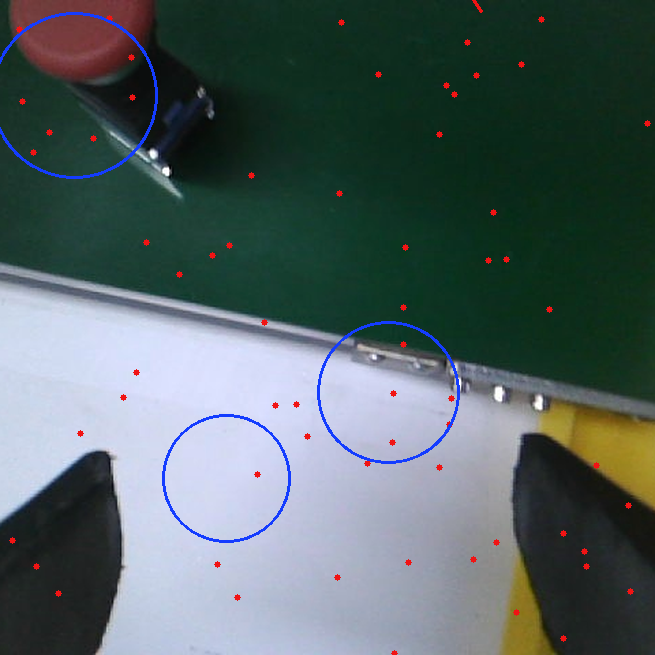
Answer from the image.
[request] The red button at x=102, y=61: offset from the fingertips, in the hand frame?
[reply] 5.8 cm to the left, 7.0 cm up, 9.0 cm forward
